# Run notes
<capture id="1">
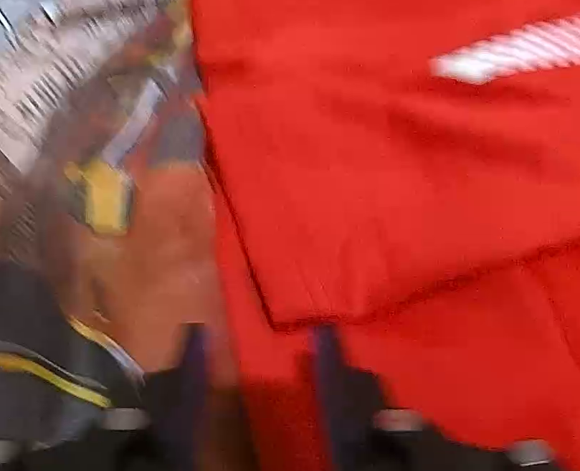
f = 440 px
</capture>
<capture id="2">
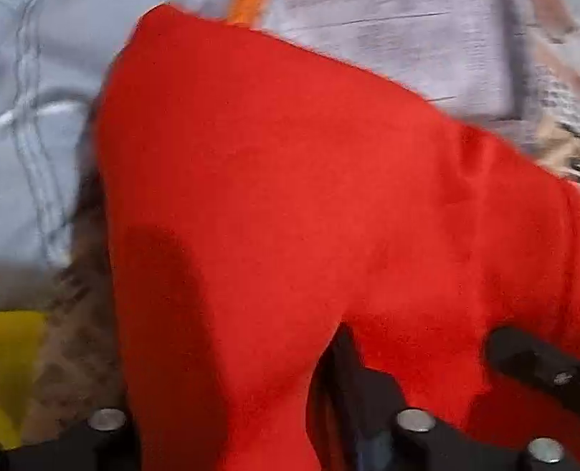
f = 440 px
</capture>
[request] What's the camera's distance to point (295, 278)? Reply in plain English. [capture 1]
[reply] Depth: 17 cm.
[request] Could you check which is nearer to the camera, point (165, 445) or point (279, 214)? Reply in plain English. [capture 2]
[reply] Point (165, 445) sits closer.
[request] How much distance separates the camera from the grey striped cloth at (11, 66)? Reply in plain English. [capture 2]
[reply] Estimated at 13 cm.
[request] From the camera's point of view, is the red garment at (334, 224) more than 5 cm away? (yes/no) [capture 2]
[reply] Yes.
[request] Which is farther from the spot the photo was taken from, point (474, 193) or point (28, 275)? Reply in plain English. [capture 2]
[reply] Point (474, 193), it's more distant.
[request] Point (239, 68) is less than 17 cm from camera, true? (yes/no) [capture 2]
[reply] Yes.
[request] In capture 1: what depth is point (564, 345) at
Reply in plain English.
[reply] Point (564, 345) sits about 13 cm away.
